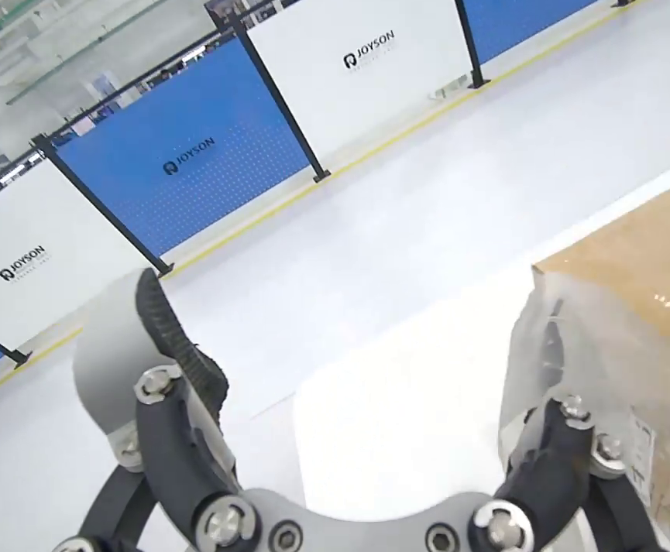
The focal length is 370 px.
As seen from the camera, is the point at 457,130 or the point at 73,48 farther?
the point at 73,48

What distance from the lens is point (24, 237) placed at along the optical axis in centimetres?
253.7

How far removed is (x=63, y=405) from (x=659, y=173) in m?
3.049

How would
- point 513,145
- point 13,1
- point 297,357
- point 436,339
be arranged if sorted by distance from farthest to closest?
point 13,1, point 513,145, point 297,357, point 436,339

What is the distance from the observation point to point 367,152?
2.806 meters

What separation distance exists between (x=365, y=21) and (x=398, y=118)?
0.672 meters

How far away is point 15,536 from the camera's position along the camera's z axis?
56.56 inches

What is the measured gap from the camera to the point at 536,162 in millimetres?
1739

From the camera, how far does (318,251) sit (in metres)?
2.053

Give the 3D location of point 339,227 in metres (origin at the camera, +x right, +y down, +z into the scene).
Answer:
(0.029, -0.280, 2.149)

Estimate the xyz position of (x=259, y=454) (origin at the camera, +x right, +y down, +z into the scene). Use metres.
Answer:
(-0.253, 0.593, 1.233)

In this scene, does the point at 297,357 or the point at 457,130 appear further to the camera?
the point at 457,130

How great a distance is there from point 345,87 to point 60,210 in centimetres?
211.2

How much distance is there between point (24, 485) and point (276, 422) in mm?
1349

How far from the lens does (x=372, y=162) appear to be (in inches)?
104.09

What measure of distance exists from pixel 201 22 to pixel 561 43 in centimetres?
523.9

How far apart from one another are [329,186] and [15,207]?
2070 millimetres

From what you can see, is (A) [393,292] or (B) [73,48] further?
(B) [73,48]

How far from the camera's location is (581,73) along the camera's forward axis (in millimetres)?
2233

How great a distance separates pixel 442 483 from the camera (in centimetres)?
30.4

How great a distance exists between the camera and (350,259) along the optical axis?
184.0 centimetres

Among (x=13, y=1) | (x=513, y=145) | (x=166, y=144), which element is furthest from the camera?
(x=13, y=1)

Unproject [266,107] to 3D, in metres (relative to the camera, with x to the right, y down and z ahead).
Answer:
(-0.468, -1.147, 2.547)
